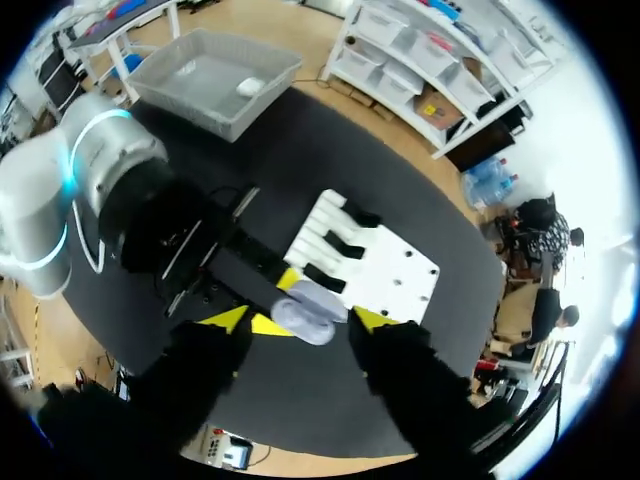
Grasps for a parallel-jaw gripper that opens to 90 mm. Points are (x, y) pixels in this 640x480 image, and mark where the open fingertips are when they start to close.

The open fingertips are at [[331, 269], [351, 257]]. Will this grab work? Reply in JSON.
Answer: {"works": false, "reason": "finger_hits_object"}

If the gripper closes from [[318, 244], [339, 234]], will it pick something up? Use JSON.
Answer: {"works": true}

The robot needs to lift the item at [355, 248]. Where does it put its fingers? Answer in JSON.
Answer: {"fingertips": [[333, 257], [344, 236]]}

